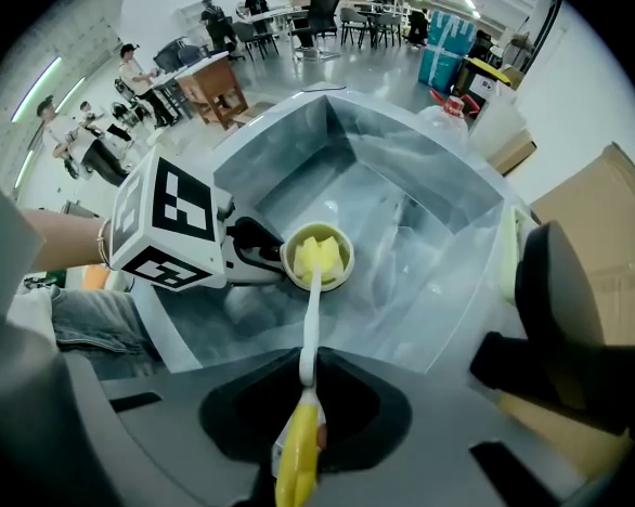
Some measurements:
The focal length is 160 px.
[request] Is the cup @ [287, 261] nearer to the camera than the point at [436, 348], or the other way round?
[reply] point at [436, 348]
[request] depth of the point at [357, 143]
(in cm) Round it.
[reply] 29
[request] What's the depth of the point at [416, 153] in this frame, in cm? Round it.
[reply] 22
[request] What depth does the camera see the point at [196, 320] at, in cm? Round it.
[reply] 18
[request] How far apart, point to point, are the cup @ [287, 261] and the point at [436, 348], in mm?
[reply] 194
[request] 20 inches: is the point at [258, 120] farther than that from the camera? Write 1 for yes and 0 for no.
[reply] 0
